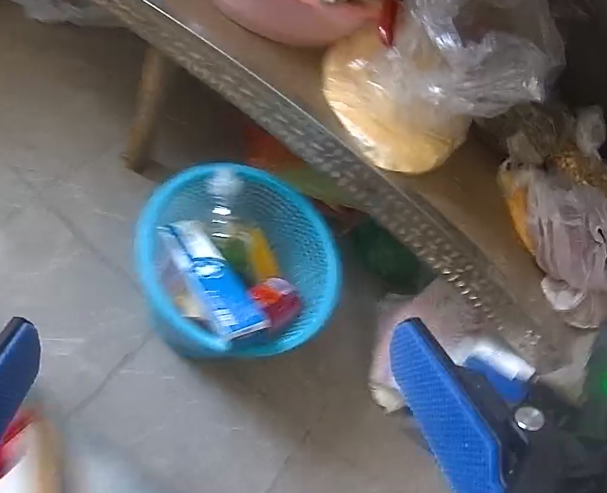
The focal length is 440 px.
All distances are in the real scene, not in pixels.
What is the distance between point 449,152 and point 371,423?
18.97 inches

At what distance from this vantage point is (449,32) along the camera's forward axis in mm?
318

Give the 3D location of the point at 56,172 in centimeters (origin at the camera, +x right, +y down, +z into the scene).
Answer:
(-42.1, -12.4, 66.4)

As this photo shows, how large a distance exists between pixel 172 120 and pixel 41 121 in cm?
26.3

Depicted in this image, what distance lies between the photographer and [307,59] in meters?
0.495

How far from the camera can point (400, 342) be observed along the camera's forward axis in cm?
11.5

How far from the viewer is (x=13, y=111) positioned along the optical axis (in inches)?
26.34

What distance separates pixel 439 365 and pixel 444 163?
0.463 metres

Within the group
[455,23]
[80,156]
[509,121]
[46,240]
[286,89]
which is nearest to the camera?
[455,23]

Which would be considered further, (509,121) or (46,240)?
(46,240)

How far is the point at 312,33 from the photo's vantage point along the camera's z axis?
0.453 m

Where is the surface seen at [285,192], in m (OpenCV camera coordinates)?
(-0.023, -0.072, 0.582)

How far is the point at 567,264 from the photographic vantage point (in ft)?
1.544

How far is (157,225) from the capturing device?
0.497m

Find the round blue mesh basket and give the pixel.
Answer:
(308, 318)

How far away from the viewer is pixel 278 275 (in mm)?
618

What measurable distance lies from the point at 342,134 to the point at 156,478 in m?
0.520

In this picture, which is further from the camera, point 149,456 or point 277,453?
point 277,453

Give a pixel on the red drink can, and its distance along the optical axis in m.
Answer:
[276,300], 0.539 m
